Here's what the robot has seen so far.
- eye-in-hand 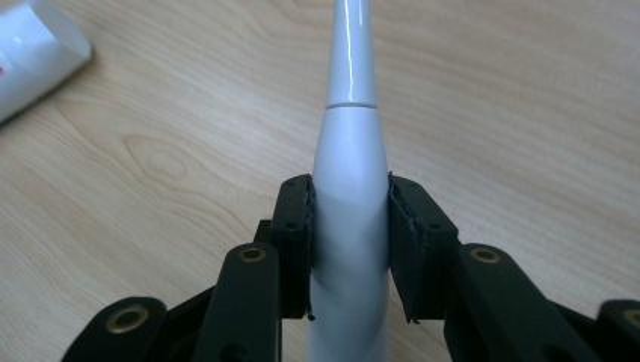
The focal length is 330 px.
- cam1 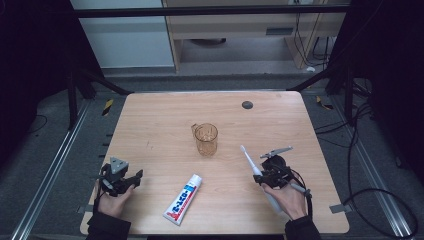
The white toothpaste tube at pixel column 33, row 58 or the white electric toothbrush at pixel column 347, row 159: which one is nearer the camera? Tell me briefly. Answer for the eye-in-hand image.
the white electric toothbrush
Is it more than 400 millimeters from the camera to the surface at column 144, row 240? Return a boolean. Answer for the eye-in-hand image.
false
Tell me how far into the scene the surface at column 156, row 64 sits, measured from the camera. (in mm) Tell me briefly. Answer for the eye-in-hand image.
I'd estimate 196 millimeters.
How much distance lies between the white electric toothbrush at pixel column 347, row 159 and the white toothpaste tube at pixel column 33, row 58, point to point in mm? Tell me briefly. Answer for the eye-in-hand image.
My estimate is 190 millimeters.
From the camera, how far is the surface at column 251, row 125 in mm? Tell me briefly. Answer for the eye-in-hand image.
Roughly 178 millimeters.
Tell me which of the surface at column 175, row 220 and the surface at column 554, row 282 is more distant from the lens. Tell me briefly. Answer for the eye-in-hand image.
The surface at column 175, row 220 is the farther one.
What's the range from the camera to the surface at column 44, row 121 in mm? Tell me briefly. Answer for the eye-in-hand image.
The camera is 197 millimeters from the surface at column 44, row 121.
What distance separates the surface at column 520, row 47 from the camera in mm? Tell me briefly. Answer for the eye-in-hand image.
About 169 millimeters from the camera.
